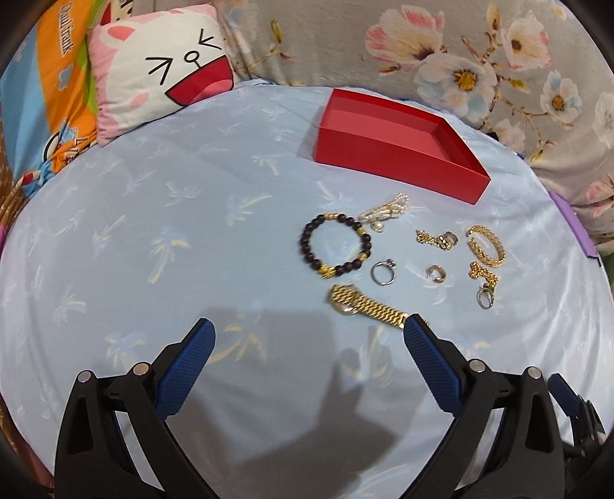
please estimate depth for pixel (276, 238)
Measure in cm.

~19.5 cm

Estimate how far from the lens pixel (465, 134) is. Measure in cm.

~41.4 cm

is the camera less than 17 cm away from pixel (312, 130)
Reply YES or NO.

NO

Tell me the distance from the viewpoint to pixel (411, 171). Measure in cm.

~26.1 cm

